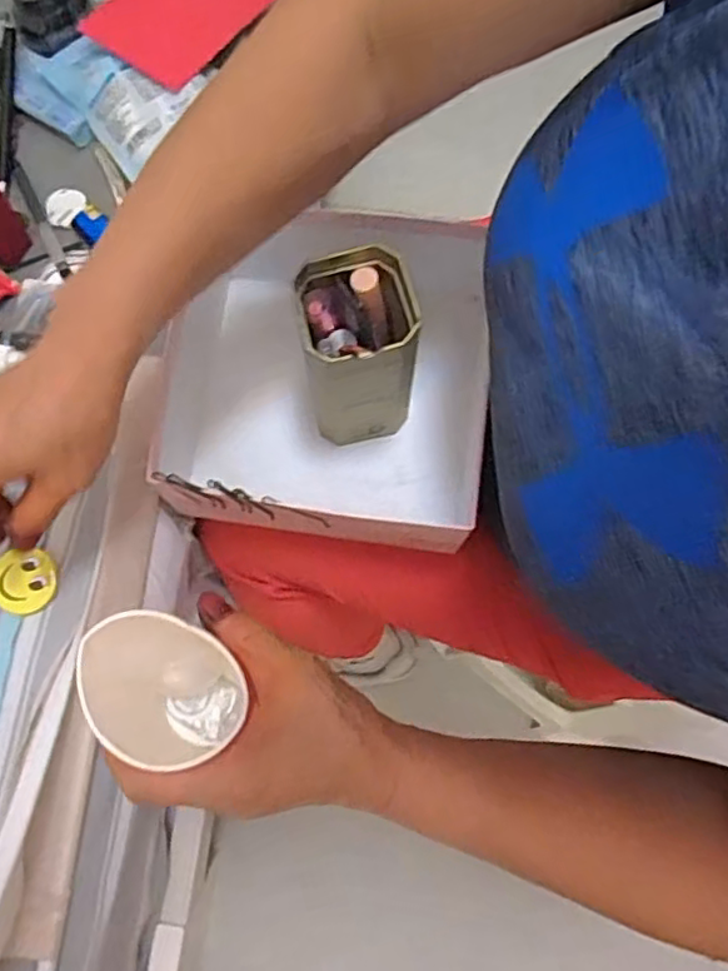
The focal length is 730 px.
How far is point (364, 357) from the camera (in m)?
0.42
